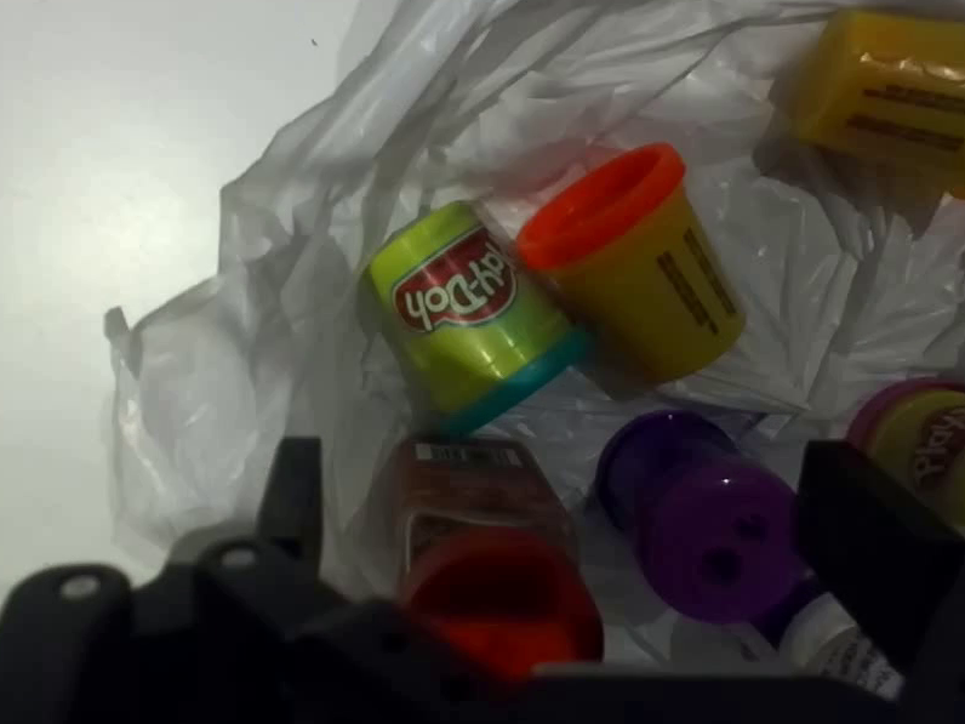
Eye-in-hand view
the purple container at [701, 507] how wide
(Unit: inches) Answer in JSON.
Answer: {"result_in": 1.6}
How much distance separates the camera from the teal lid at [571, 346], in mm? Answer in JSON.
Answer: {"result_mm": 240}
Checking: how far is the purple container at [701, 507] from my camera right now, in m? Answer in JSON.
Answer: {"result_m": 0.233}
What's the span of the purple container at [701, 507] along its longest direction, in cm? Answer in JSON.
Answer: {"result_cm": 6.8}
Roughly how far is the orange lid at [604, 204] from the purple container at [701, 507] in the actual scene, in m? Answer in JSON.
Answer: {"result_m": 0.086}
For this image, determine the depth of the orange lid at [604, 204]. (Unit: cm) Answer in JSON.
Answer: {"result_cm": 24.9}
